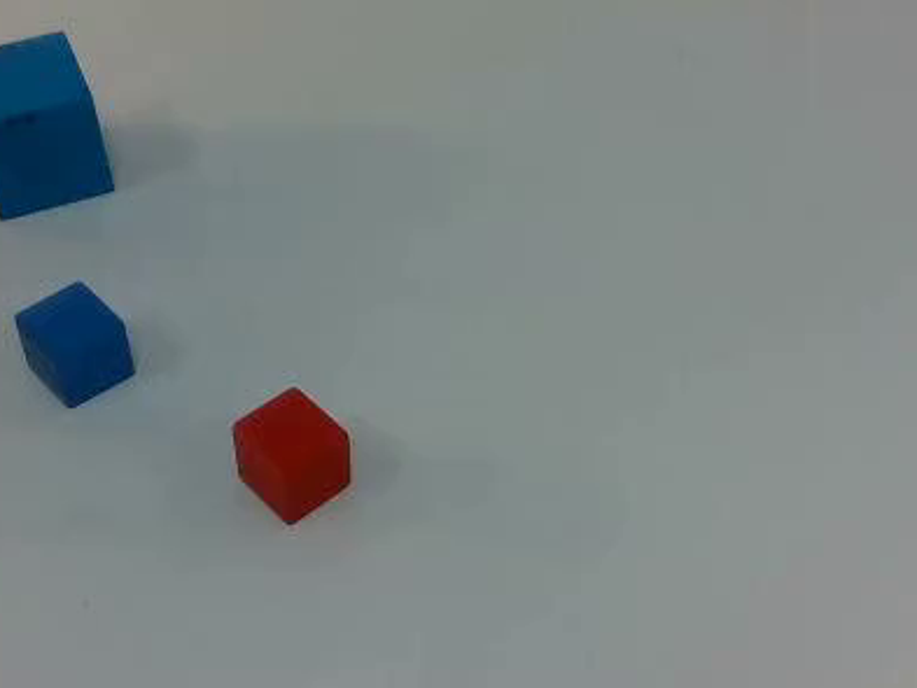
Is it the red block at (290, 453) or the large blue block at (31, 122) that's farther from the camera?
The large blue block
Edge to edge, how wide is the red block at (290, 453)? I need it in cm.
4.3 cm
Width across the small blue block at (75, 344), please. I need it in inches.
1.6 in
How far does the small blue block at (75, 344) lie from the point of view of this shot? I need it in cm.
51.1 cm
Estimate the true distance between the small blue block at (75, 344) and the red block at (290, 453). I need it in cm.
9.6 cm
